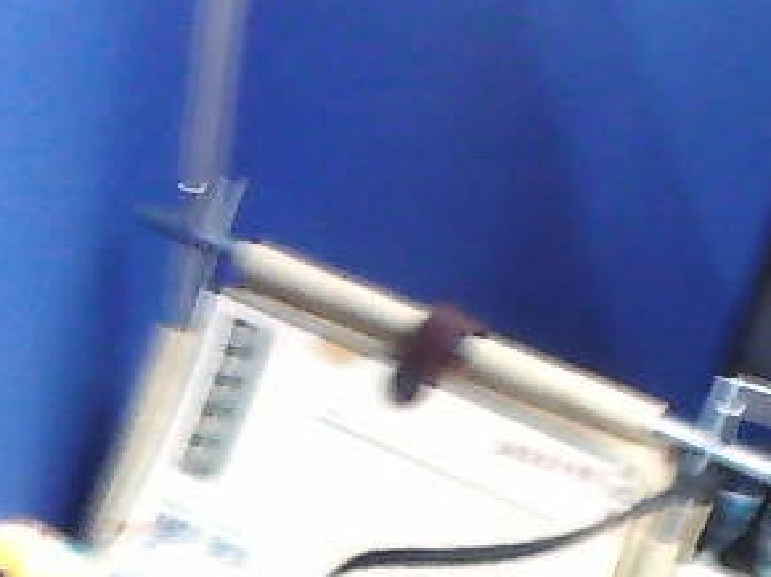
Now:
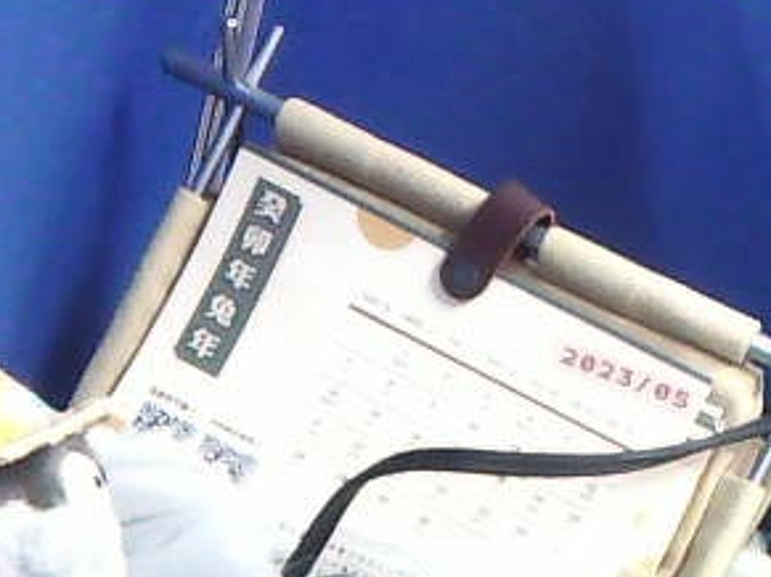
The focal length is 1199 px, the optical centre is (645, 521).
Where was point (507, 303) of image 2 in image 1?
[447, 406]
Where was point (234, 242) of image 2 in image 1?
[218, 371]
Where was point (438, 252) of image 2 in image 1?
[386, 367]
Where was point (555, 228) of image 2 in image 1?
[483, 341]
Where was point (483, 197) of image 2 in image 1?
[421, 318]
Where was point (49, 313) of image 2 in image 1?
[72, 439]
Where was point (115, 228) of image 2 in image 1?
[120, 351]
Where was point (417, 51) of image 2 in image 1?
[369, 147]
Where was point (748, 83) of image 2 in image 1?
[665, 148]
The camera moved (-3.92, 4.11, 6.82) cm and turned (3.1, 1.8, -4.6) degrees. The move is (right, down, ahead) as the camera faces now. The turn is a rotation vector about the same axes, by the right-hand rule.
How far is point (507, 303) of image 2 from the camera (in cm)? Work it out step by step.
Match in image 1: (447, 406)
Lens distortion: small
With the camera's turn undone = (447, 406) rotated by (-3.1, -1.8, 4.6) degrees = (416, 454)
Parallax in y = 454 - 303 = 151 px
Pixels from centre = 454 - 521 = -67 px
Depth = (focal length * move down - pixels from centre * move ahead) / parallax = (1199 * 4.11 - (-67) * 6.82) / 151 = (4927.89 - (-456.94)) / 151 = 5384.83 / 151 = 35.7 cm
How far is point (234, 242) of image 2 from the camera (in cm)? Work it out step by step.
Match in image 1: (218, 371)
Lens distortion: small
With the camera's turn undone = (218, 371) rotated by (-3.1, -1.8, 4.6) degrees = (189, 400)
Parallax in y = 400 - 242 = 158 px
Pixels from centre = 400 - 521 = -121 px
Depth = (focal length * move down - pixels from centre * move ahead) / parallax = (1199 * 4.11 - (-121) * 6.82) / 158 = (4927.89 - (-825.22)) / 158 = 5753.11 / 158 = 36.4 cm
